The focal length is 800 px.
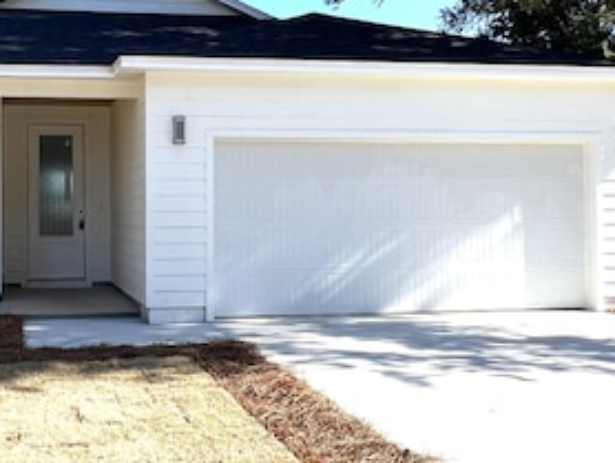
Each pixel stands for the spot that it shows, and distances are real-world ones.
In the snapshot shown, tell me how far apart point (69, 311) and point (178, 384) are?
3.86 metres

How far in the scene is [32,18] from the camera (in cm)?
1122

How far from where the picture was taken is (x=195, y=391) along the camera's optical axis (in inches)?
212

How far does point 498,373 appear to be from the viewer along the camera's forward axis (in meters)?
6.37

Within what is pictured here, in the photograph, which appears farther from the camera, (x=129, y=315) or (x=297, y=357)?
(x=129, y=315)

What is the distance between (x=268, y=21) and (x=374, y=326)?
5.58 meters

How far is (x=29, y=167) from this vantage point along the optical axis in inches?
443

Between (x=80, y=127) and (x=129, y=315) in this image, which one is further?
(x=80, y=127)

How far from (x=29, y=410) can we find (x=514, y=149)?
6790 millimetres

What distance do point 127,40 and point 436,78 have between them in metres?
3.85

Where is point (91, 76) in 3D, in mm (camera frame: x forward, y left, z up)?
(8425, 2344, 1695)

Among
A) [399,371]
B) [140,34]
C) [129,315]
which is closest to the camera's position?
[399,371]

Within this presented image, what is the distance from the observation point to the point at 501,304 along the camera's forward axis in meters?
9.82

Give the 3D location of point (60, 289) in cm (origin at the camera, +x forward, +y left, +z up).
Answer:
(1109, 353, -84)

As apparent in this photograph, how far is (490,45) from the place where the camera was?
35.2 ft

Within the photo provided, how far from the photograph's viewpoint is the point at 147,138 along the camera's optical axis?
8.27 meters

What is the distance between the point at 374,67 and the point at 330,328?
2836mm

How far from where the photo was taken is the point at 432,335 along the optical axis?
7.99 meters

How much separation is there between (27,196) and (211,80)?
4277 millimetres

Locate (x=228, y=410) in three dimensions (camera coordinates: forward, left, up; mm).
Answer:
(4926, 489, -1092)

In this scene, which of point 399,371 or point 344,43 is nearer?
point 399,371

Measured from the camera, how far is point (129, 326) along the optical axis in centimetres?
807

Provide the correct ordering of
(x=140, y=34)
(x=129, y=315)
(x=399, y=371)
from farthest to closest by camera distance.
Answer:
(x=140, y=34) → (x=129, y=315) → (x=399, y=371)
